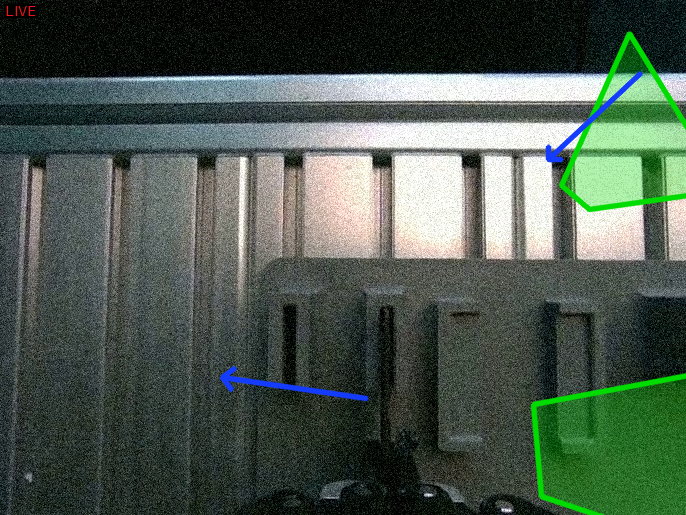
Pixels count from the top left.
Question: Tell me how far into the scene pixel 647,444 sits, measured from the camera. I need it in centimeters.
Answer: 17.5 centimetres.

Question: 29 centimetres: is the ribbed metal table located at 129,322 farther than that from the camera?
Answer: No.

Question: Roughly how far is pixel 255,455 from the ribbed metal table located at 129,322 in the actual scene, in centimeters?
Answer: 8.0 centimetres.

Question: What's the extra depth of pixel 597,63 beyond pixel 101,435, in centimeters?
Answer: 82.0 centimetres.

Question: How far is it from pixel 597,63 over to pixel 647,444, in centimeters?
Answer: 110.7 centimetres.

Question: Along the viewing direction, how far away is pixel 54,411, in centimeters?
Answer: 18.4 centimetres.

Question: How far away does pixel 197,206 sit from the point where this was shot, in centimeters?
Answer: 18.9 centimetres.

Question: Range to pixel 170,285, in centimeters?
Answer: 18.6 centimetres.

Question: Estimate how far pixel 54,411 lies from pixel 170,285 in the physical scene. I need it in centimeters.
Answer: 7.5 centimetres.

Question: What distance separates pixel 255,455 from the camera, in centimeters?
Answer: 18.2 centimetres.

